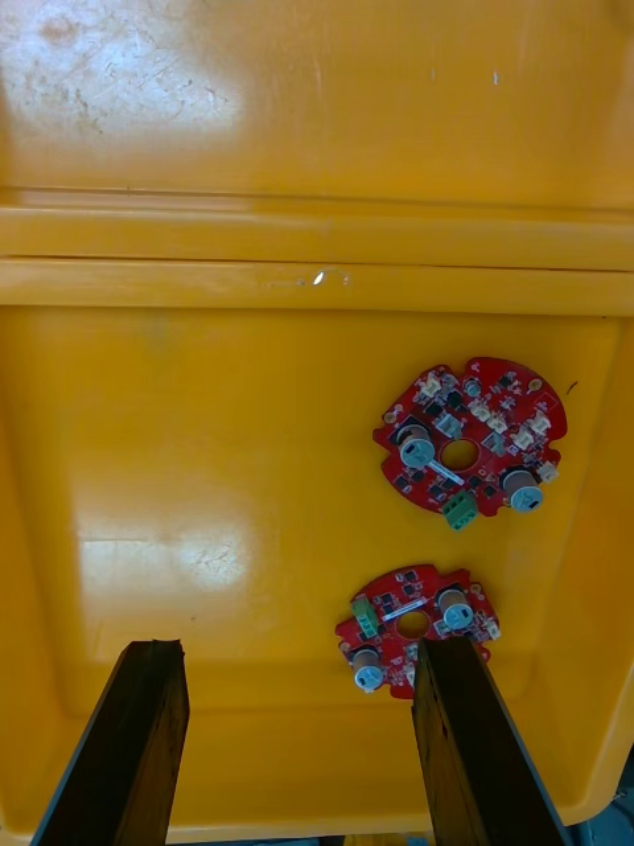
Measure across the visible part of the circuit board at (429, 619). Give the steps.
True size ≈ 8.9 cm
Edges: (349, 661), (483, 592)
Apparent size = sqrt((483 - 349)^2 + (661 - 592)^2) = 151 px
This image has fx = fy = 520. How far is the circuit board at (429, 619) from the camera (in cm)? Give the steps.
Distance from the camera = focal length * true size / apparent size = 520 * 8.9 / 151 = 30.6 cm
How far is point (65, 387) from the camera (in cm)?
24.5
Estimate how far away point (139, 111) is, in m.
0.206
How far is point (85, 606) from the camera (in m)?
0.296
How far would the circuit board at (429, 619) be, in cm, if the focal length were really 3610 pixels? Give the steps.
Distance from the camera = focal length * true size / apparent size = 3610 * 8.9 / 151 = 212.8 cm
